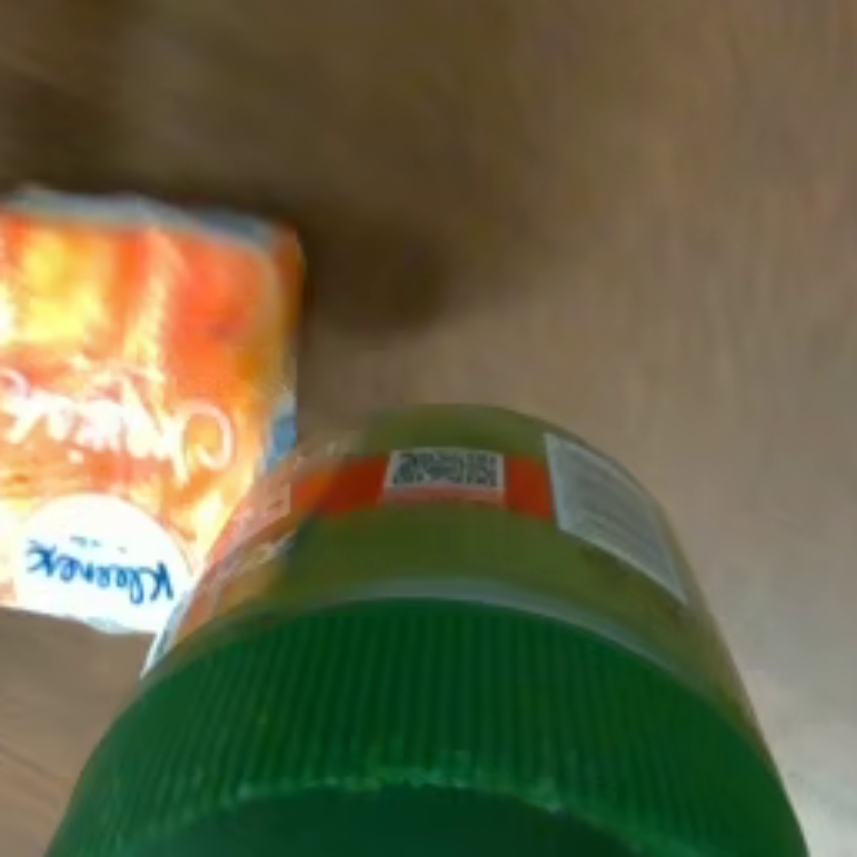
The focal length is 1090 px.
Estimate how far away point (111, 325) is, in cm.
18.6
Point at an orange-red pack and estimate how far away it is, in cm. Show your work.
Pixel: (131, 291)
Edge pixels: (119, 629), (139, 202)
Span in pixels = sqrt((139 - 119)^2 + (629 - 202)^2) = 427 px
Real span: about 7.8 cm
Depth = focal length * real span / span in pixels = 1090 * 7.8 / 427 = 19.9 cm
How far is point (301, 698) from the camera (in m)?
0.079
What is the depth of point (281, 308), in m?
0.188
